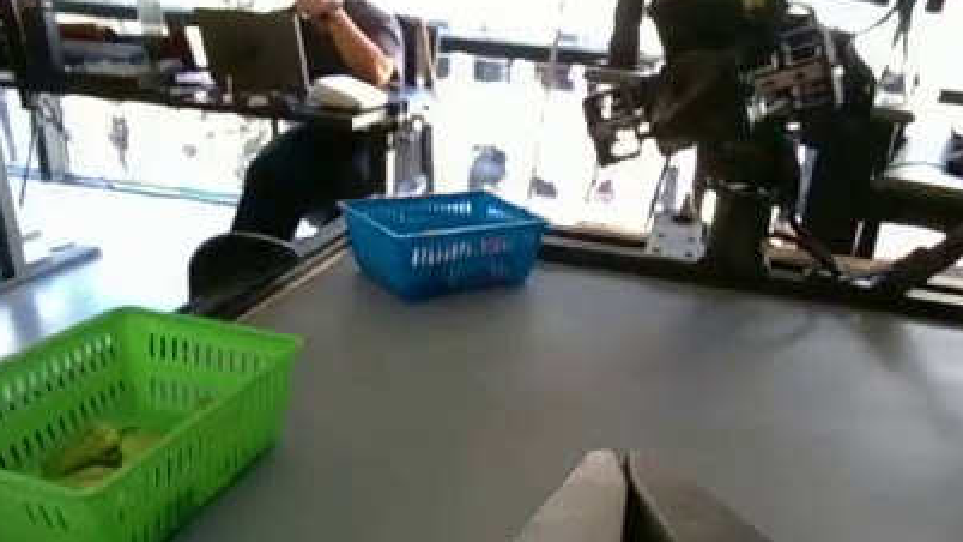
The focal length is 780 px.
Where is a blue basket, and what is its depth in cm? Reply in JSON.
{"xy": [439, 245], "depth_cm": 61.9}
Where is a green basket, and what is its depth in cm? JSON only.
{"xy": [173, 375], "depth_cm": 42.7}
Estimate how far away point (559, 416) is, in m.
0.476
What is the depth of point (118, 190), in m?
3.706
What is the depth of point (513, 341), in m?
0.573
